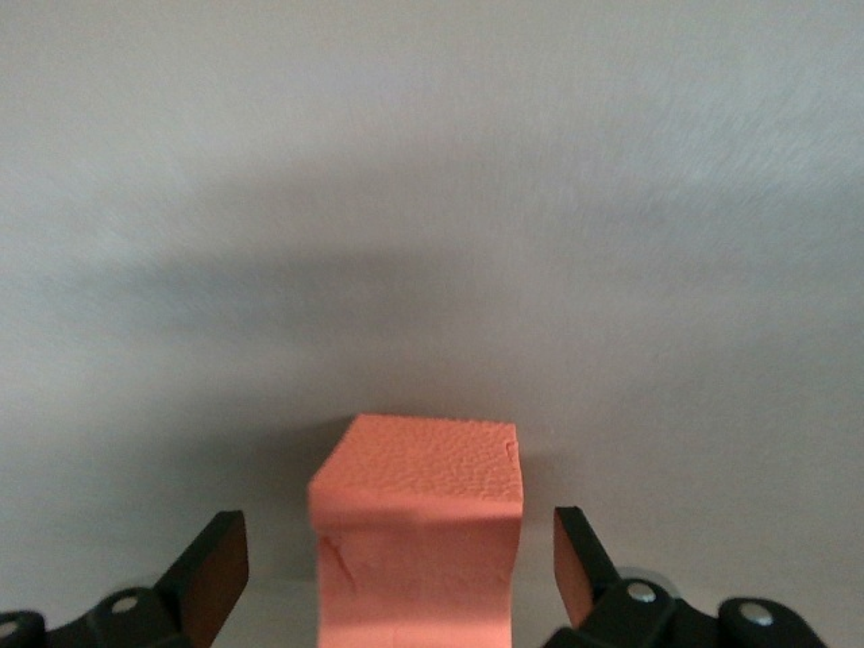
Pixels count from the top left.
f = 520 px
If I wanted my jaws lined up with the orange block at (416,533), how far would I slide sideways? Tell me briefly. Roughly 0.5 centimetres right for the orange block at (416,533).
